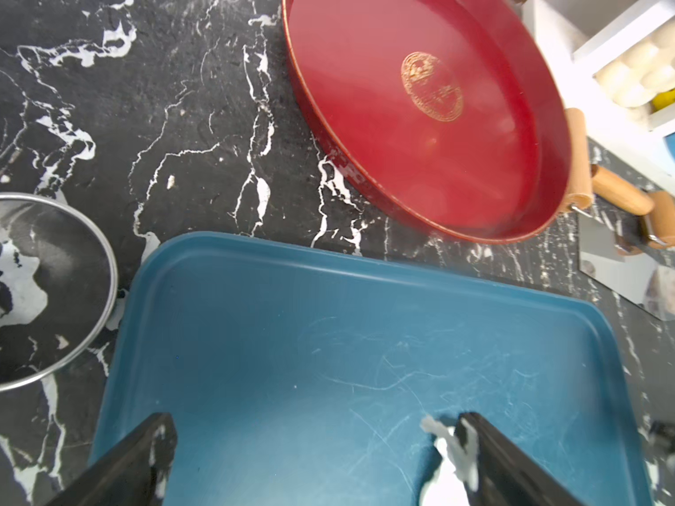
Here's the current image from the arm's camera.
Operator: Which direction of camera yaw, right or left, would bring the wooden roller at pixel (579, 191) closer to the middle of the image?
Robot: right
Operator: If someone wants to set a spoon beside the wooden roller on the side opposite the gripper, which side, left or right, in the camera's view should they use?
Robot: right
